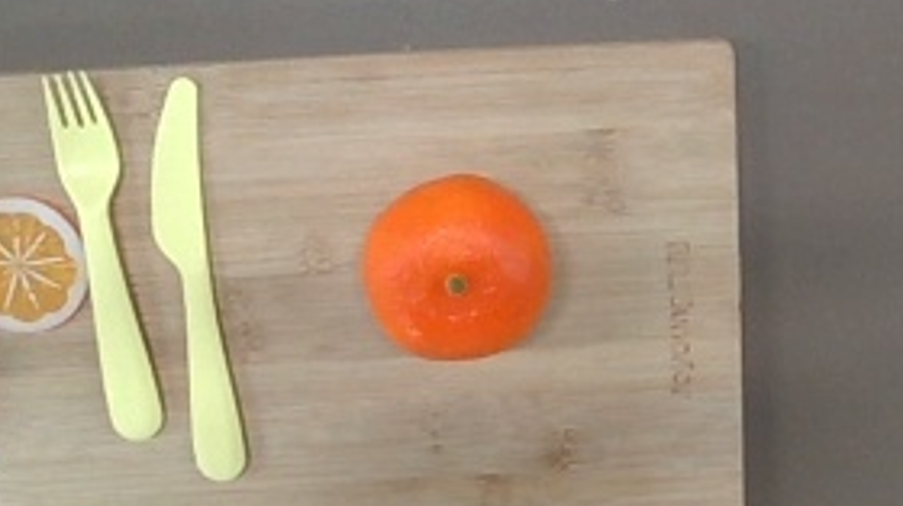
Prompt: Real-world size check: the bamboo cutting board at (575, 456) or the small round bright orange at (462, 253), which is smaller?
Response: the small round bright orange

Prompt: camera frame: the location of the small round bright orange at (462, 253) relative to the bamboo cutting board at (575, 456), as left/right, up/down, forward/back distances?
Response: left by 0.044 metres, up by 0.092 metres and back by 0.074 metres

